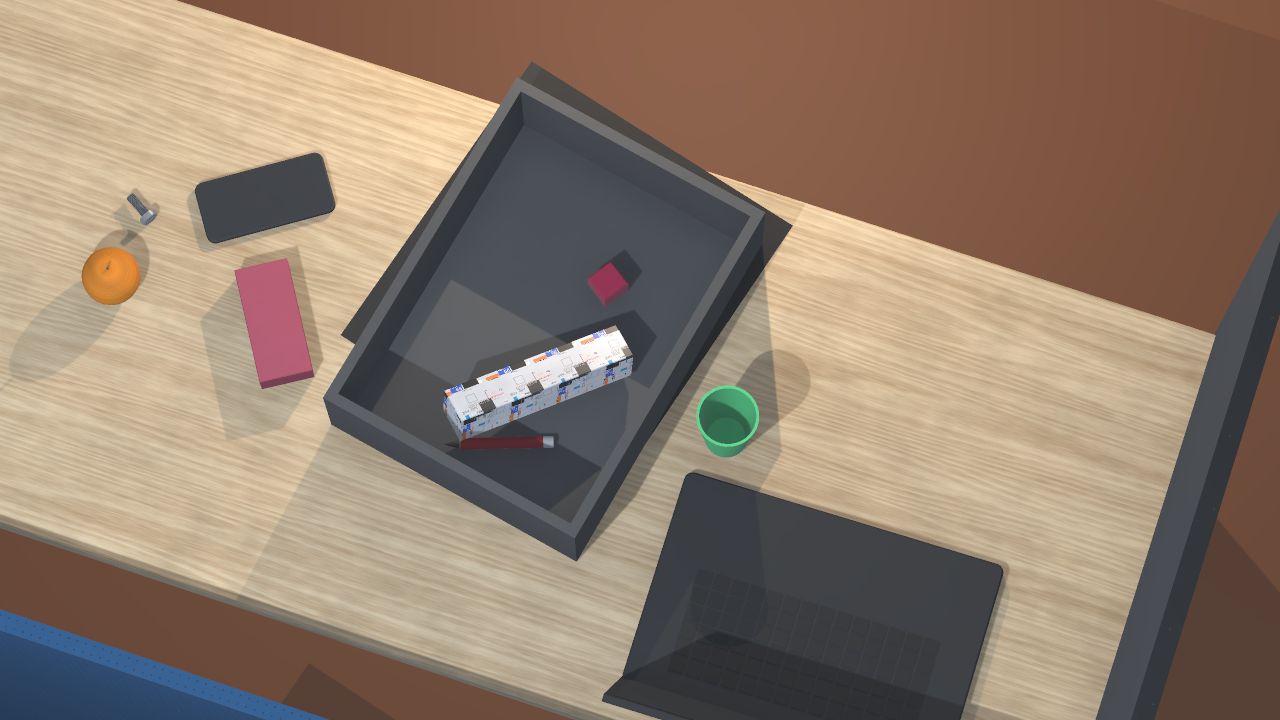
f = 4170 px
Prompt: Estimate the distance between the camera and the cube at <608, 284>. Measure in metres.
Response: 4.43

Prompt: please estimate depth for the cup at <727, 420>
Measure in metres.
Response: 4.42

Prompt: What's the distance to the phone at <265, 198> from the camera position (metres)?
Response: 4.48

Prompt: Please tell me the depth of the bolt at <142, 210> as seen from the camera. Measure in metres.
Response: 4.47

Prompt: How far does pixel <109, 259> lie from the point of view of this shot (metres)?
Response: 4.41

